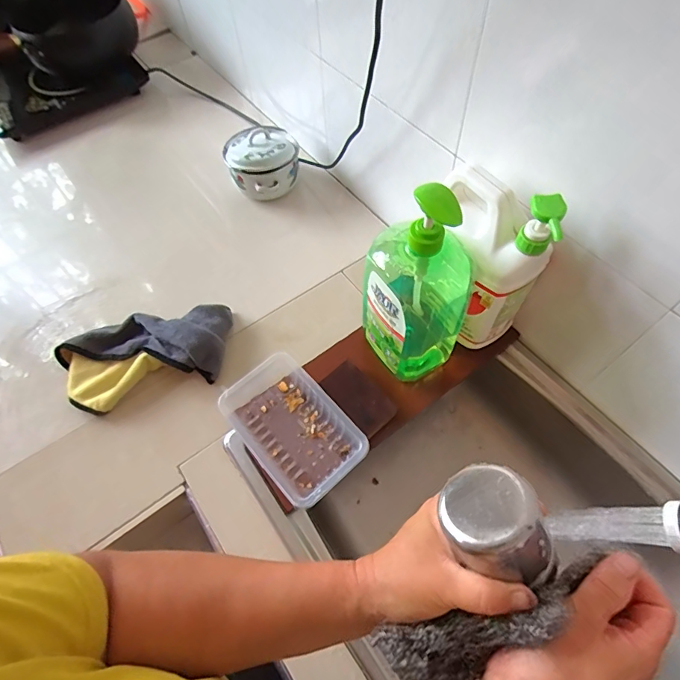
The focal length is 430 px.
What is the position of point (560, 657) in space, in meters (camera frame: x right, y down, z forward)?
(0.119, 0.171, 0.234)

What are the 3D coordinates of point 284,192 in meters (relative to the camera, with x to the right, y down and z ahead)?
(-0.104, -0.274, 0.806)

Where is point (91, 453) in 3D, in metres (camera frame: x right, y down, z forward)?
(-0.361, 0.165, 0.627)

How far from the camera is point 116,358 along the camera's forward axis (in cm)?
67.5

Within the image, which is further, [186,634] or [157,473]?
[157,473]

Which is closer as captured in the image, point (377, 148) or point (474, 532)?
point (474, 532)

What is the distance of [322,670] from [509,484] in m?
0.371

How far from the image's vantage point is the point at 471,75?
46.2cm

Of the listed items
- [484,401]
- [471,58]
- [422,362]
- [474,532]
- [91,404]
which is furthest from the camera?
[484,401]

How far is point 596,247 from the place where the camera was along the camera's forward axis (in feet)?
1.516

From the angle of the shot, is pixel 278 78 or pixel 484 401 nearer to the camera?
pixel 484 401

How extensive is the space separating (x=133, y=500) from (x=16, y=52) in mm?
1041

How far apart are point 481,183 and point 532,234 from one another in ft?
0.257

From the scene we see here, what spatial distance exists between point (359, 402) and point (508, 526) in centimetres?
34.6

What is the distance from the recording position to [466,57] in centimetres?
45.3

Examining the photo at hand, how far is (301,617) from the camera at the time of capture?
0.911 feet

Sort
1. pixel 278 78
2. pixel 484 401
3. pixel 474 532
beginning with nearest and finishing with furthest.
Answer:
pixel 474 532, pixel 484 401, pixel 278 78

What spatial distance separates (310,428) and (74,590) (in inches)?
13.87

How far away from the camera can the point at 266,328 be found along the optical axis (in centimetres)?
69.5

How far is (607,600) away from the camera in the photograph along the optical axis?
0.248 metres

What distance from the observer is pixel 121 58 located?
3.042ft

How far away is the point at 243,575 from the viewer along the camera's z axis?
0.966 ft

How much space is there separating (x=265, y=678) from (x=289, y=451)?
0.275m
